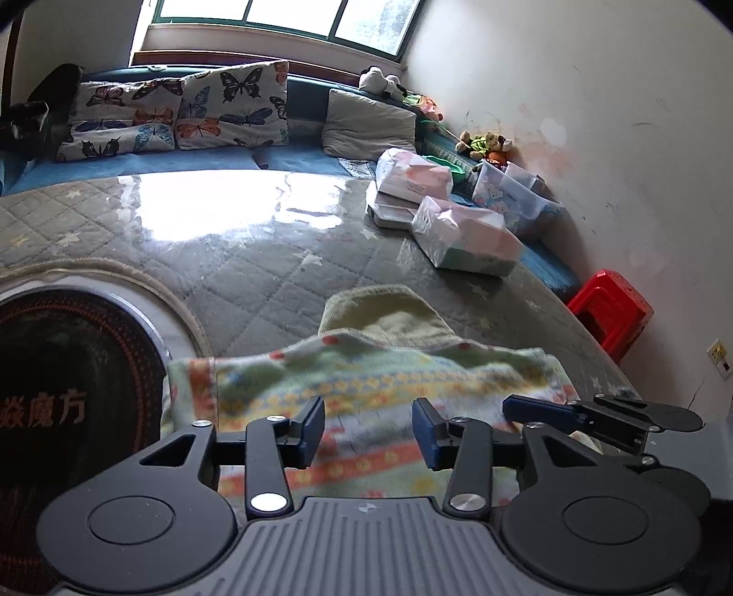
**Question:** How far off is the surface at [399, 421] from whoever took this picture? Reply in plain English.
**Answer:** It's roughly 18.7 cm from the lens.

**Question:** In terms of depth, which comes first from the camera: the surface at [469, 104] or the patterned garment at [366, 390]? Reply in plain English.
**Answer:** The patterned garment at [366, 390] is in front.

